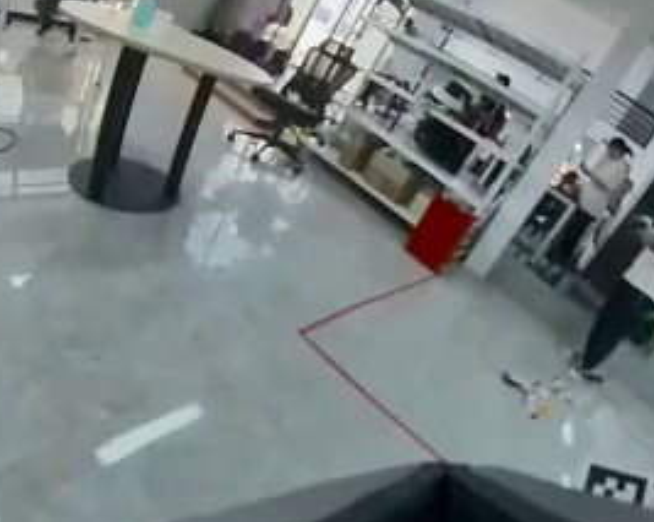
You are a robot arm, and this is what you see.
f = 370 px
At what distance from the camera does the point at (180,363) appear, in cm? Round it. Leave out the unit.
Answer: 104
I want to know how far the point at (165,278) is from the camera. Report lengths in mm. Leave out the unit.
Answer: 1307
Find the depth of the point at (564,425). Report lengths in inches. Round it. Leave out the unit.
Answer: 56
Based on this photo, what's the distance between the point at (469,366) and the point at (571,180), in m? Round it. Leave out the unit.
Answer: 2.20
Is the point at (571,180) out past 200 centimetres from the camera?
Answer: yes
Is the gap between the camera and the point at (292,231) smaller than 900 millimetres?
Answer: no
